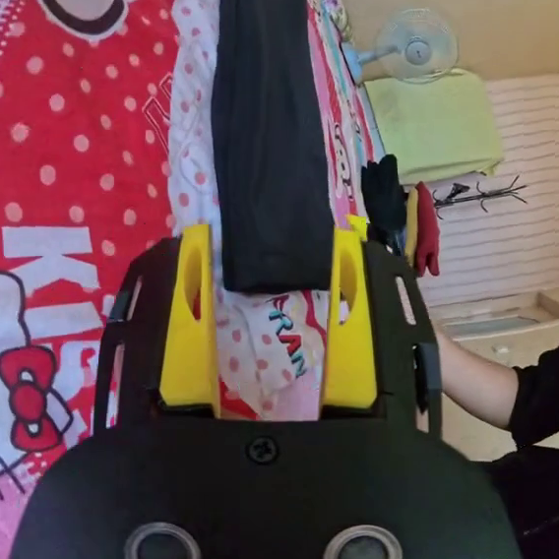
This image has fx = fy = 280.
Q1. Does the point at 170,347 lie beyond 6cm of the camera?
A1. yes

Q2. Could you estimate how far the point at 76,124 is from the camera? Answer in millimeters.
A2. 113mm

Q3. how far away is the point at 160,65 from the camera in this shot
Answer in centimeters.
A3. 16.3cm

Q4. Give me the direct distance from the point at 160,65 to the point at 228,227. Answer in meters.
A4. 0.146m

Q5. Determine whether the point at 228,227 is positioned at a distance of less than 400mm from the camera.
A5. yes

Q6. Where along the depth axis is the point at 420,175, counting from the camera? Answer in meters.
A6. 2.354m

